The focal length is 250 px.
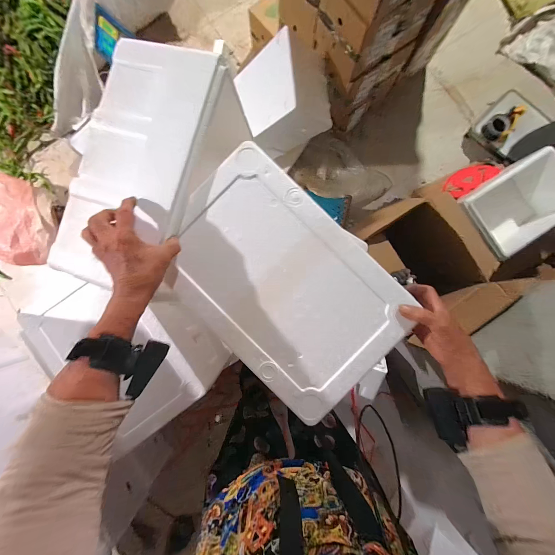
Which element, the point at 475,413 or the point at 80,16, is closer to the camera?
the point at 475,413

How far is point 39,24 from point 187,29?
0.617 meters

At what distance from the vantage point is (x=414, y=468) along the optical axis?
916 millimetres

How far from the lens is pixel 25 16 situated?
102.0 cm

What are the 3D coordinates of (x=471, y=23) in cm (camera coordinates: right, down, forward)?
(83.5, -108.9, 108.1)

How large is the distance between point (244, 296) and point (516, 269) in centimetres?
110.3

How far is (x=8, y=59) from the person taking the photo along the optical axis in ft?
3.581

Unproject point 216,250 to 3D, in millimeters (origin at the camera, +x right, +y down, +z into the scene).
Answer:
(-96, -43, 396)

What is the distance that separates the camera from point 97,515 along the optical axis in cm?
23.2

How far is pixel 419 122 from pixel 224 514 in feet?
4.705

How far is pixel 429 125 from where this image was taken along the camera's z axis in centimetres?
107.2

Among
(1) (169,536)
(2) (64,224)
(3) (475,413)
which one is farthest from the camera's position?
(1) (169,536)

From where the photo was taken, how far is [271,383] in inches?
15.43

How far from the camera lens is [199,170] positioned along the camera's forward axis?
1.323 feet

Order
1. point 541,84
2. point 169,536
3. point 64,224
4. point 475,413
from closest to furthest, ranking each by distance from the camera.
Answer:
point 475,413, point 64,224, point 541,84, point 169,536

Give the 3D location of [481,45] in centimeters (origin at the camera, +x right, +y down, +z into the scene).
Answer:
(89.0, -101.4, 109.9)

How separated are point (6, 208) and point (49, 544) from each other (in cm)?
143.1

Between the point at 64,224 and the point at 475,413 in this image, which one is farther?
the point at 64,224

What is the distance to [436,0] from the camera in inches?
29.19

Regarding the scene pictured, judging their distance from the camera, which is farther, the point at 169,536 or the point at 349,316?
the point at 169,536

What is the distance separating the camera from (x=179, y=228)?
1.286ft

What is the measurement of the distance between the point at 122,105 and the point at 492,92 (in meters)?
1.369

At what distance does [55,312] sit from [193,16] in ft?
5.142
